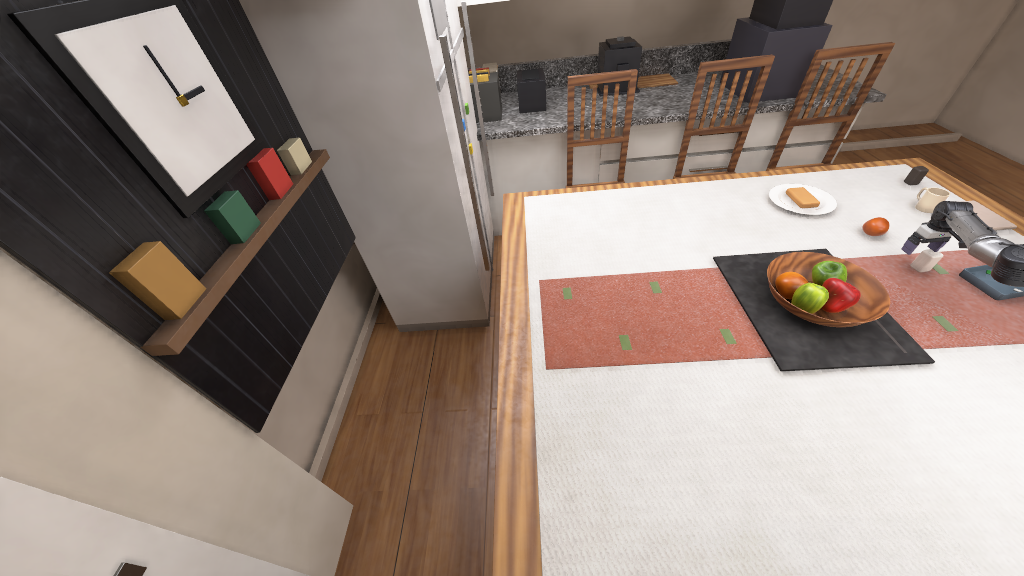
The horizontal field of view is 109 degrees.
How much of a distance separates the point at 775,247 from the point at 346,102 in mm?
1988

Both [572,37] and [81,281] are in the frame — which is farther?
[572,37]

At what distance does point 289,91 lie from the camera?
146.1 centimetres

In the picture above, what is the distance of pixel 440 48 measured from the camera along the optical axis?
61.56 inches

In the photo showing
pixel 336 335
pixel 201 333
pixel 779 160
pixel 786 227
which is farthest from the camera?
pixel 779 160

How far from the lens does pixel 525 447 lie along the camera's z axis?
3.853 feet

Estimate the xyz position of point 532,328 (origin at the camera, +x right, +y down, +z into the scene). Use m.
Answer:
(0.084, 0.166, 1.504)

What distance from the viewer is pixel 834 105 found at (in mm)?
2390

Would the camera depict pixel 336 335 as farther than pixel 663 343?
Yes

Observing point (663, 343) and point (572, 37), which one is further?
point (572, 37)

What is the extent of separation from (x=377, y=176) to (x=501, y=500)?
144.4 centimetres

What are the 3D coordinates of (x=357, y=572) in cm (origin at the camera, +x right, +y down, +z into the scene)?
(-67.2, 123.7, 159.6)

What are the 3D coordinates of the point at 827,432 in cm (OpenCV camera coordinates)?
(95.6, 43.8, 111.2)

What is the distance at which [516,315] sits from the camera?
1.57m

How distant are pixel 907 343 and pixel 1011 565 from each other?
64.9 cm

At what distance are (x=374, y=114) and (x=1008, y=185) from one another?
491.4 cm

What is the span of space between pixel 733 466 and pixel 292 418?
1.88 meters

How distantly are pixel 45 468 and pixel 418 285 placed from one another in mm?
1608

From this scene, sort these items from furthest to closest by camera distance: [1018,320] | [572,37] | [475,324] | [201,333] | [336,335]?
[572,37], [475,324], [336,335], [1018,320], [201,333]

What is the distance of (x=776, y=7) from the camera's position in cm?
219.4

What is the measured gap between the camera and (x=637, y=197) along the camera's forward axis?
6.904ft

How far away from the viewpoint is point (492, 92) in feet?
8.28

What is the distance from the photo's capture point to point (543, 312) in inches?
61.14
